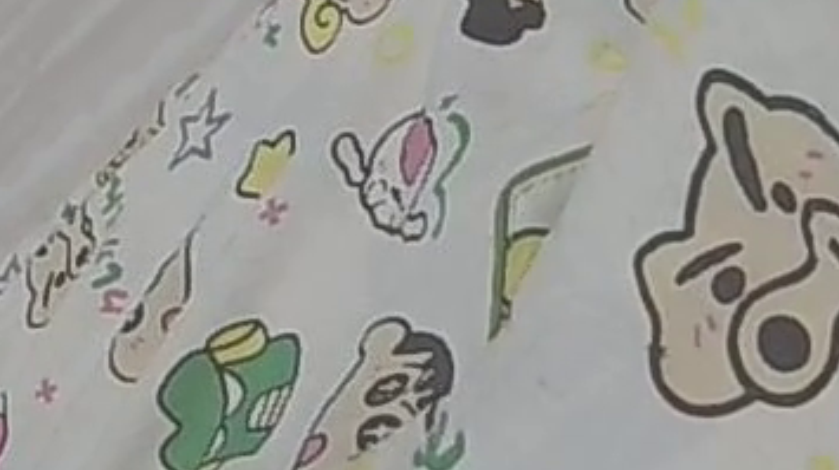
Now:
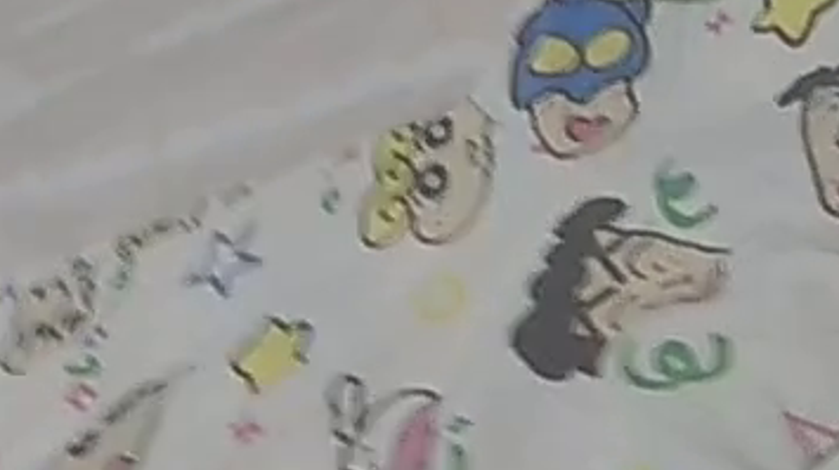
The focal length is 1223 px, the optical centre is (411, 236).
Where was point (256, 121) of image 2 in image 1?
[180, 41]
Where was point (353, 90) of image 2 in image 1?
out of view
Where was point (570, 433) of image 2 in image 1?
[539, 65]
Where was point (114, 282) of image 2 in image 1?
[106, 205]
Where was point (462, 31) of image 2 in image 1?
out of view
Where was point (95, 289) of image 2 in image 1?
[92, 220]
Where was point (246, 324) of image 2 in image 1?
[237, 161]
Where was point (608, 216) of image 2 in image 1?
out of view
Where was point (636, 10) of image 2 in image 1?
out of view
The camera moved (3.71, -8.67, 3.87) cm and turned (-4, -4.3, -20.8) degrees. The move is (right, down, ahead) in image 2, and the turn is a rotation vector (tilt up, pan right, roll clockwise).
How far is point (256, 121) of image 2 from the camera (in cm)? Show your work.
Same point in image 1: (180, 41)
Lens distortion: small
With the camera's turn undone = (180, 41) rotated by (4, 4.3, 20.8) degrees = (369, -97)
Parallax in y = -97 − 121 = -218 px
Pixels from centre = -97 − 236 = -333 px
Depth = (focal length × move down − pixels from centre × move ahead) / parallax = (1223 × (-8.67) − (-333) × 3.87) / (-218) = (-10603.41 − (-1288.71)) / (-218) = -9314.7 / (-218) = 42.7 cm
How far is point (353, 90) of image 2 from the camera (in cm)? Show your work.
Same point in image 1: out of view, so can't triangulate
Depth by eye ≈ 39.8 cm
